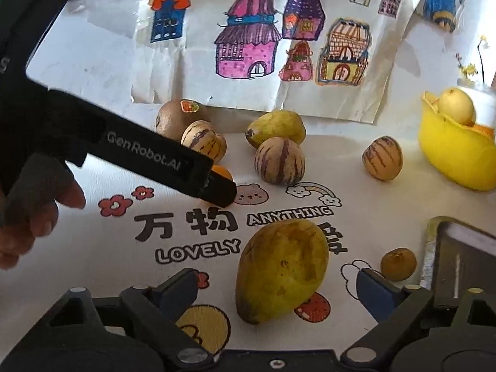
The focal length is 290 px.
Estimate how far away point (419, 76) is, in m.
0.428
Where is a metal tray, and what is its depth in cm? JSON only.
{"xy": [463, 258], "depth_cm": 25.2}
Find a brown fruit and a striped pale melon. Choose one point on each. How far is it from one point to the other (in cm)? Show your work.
Brown fruit: pixel (399, 263), depth: about 20.8 cm
Striped pale melon: pixel (279, 159), depth: about 27.5 cm
Gap in the image plane: about 13.0 cm
Depth gap = 27.5 - 20.8 = 6.7 cm
Distance = sqrt(gap in the image plane^2 + depth gap^2) = sqrt(13.0^2 + 6.7^2) = 14.6 cm
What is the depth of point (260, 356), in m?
0.056
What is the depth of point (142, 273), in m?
0.178
